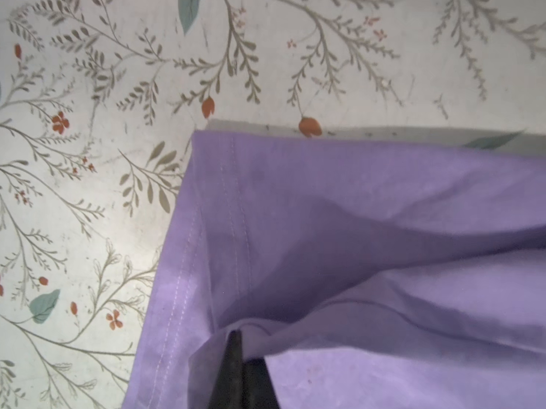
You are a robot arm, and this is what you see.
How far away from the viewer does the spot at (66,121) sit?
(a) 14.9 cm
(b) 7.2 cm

a

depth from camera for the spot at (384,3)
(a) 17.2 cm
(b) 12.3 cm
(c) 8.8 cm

b

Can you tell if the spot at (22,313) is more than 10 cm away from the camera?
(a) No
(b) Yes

b

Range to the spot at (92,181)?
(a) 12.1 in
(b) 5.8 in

b

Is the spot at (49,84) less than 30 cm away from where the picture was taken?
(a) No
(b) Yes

b

